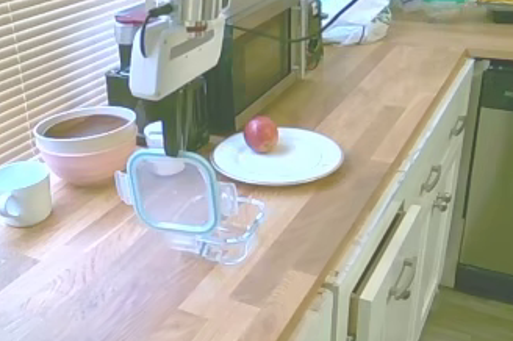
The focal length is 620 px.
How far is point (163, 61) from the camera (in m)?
0.667
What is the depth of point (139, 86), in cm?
67.2
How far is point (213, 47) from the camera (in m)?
0.799
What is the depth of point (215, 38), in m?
0.797
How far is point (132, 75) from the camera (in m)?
0.671
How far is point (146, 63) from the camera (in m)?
0.661
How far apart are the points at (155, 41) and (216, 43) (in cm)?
17.0
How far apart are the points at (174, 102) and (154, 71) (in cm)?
10.0
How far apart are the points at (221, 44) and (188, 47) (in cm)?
10.1
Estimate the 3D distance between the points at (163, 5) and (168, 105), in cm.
12.8
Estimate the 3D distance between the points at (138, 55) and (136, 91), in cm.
4.0
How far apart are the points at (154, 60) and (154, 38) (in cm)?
2.3
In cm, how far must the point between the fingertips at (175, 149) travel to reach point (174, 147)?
1.0
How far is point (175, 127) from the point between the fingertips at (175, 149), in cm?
3.9
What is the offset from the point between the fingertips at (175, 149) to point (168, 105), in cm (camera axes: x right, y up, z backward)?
-0.8, 5.3, 4.1
